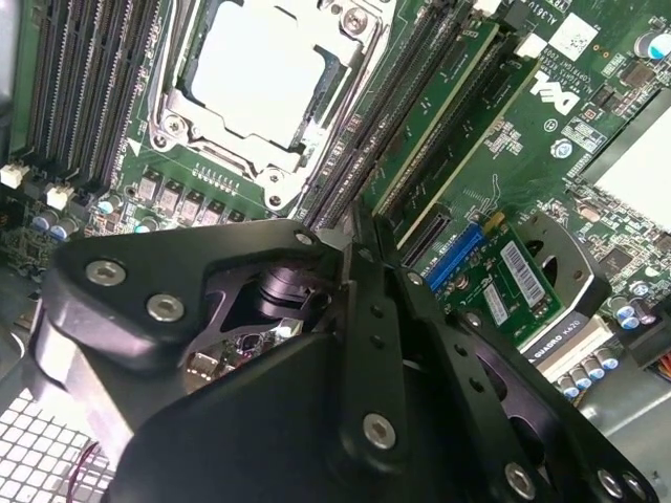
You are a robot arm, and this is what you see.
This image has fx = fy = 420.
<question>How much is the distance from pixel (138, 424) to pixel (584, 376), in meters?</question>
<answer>My estimate is 0.241 meters.</answer>
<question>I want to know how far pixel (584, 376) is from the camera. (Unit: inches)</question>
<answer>I'd say 9.0 inches.</answer>
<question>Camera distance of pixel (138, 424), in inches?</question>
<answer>Pixel (138, 424) sits about 2.4 inches away.</answer>
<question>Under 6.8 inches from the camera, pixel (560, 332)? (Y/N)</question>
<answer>Y</answer>
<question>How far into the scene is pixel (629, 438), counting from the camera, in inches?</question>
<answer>8.3 inches.</answer>
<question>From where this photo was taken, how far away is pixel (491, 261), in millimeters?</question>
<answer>Close to 169 millimeters.</answer>
